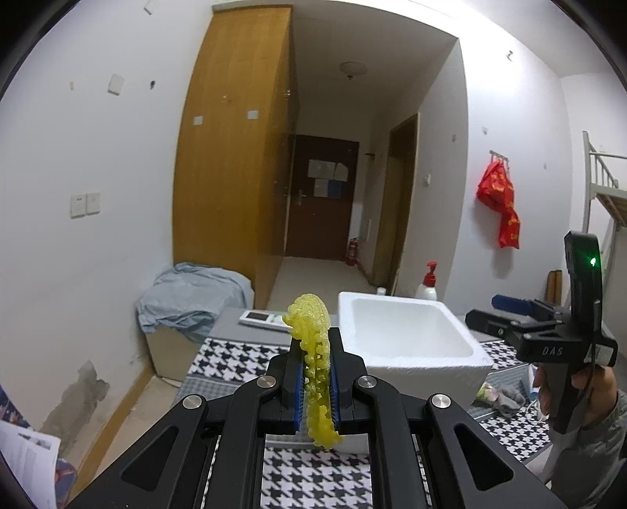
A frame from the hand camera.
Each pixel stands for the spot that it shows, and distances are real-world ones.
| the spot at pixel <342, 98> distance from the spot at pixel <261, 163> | 2.57 meters. |
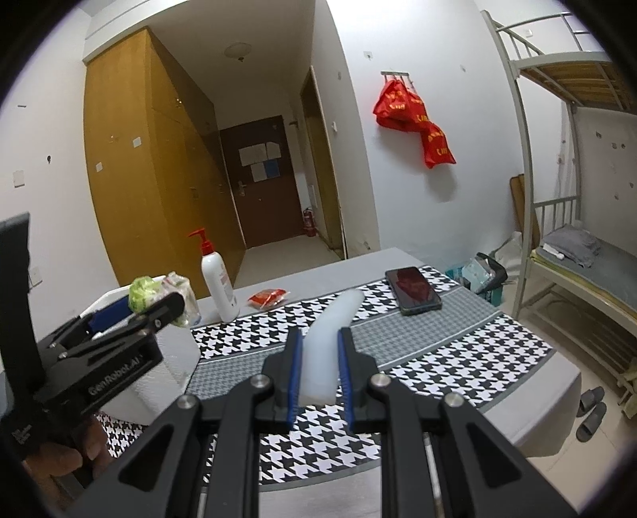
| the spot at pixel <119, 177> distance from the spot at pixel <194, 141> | 1.15 meters. |
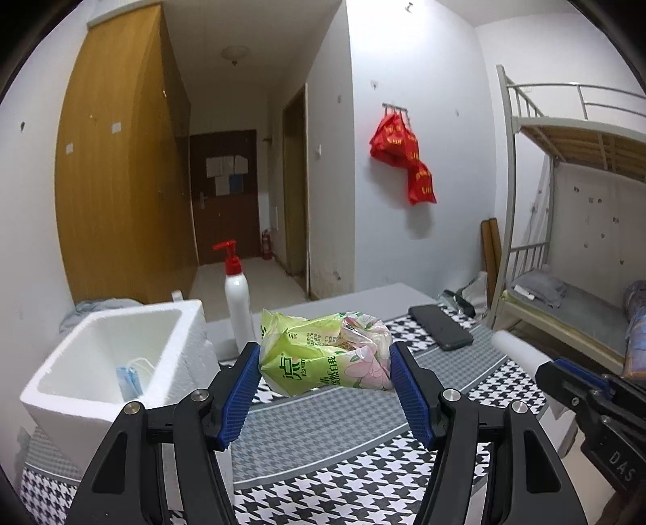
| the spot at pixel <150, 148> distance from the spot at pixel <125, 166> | 0.48 meters. |
